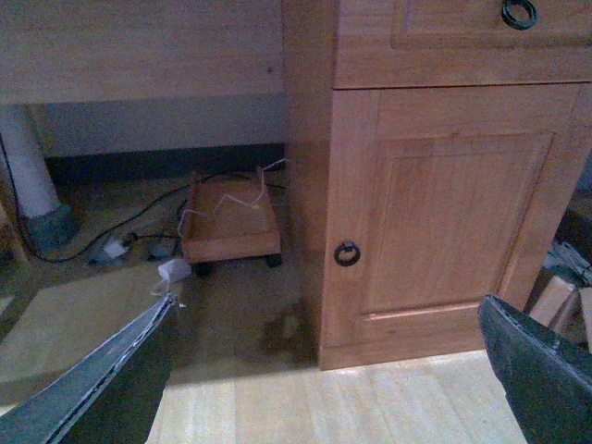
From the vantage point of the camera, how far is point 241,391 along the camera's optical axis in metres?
0.691

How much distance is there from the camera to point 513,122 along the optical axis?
49.2 cm

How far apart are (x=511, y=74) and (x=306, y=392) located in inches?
23.86

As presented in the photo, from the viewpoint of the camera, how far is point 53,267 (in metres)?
1.084

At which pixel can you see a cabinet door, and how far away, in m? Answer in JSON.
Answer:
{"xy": [444, 232], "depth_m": 0.573}

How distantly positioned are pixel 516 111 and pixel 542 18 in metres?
0.107

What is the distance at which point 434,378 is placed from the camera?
0.708 m

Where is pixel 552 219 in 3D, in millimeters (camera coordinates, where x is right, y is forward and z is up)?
(419, 596, 11)

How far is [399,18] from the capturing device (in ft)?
1.318

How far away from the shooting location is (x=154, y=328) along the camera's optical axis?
0.278ft

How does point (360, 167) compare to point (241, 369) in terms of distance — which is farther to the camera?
point (241, 369)

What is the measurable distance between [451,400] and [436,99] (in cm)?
53.2

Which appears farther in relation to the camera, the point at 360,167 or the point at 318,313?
the point at 318,313

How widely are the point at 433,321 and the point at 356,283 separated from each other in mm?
184

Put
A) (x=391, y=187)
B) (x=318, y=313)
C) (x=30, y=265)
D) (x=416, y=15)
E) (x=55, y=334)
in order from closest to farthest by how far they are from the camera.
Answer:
(x=416, y=15), (x=391, y=187), (x=318, y=313), (x=55, y=334), (x=30, y=265)

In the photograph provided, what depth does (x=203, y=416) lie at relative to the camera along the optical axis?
2.120 ft

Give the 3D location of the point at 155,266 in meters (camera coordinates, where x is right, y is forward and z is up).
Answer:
(-0.413, 1.082, -0.119)

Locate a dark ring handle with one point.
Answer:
(346, 252)

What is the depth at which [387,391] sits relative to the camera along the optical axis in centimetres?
68.6
